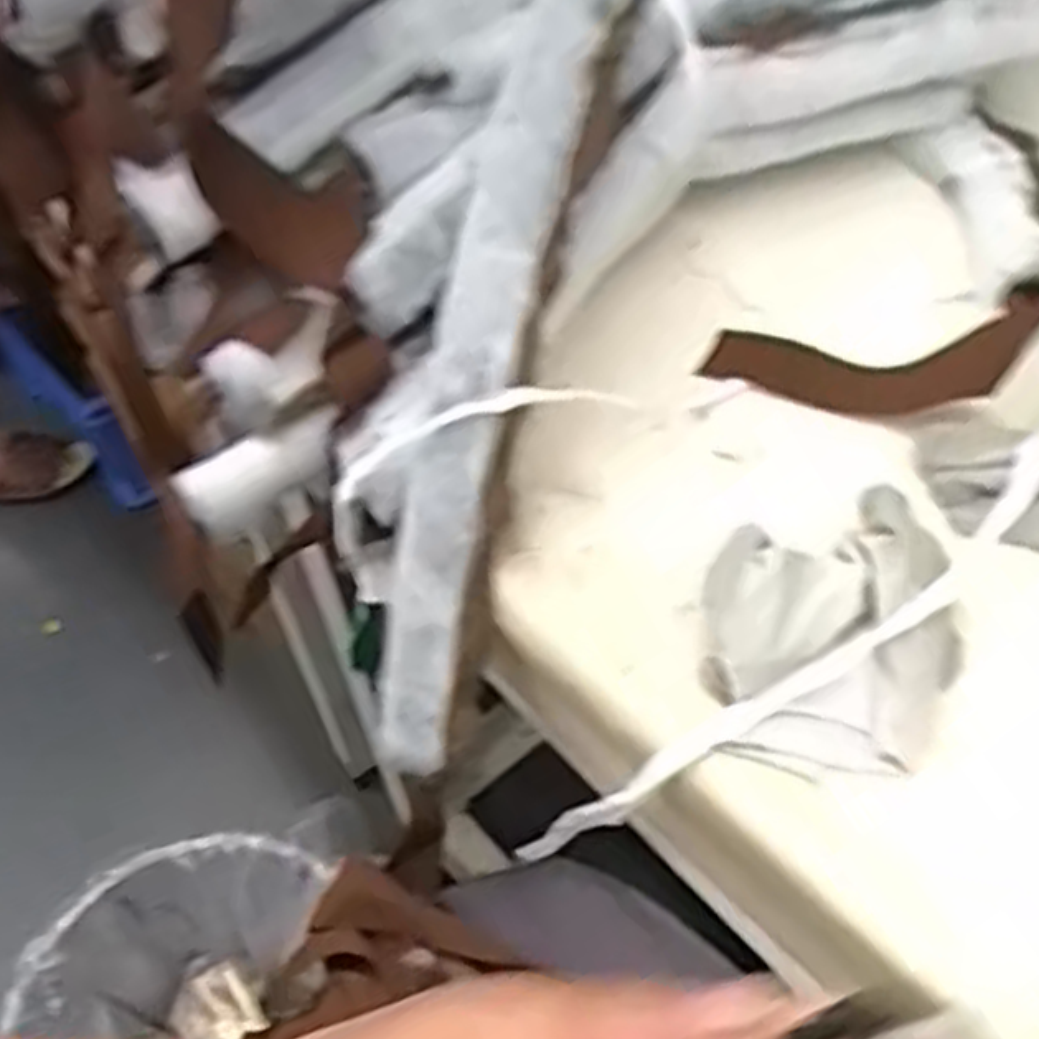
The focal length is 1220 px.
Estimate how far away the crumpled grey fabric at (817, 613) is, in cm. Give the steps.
Edge pixels: (873, 485), (871, 774)
Real size ≈ 10.0 cm
Size in the image = sqrt((873 - 871)^2 + (774 - 485)^2) = 289 px
Depth = focal length * real size / size in the image = 1220 * 10.0 / 289 = 42.2 cm
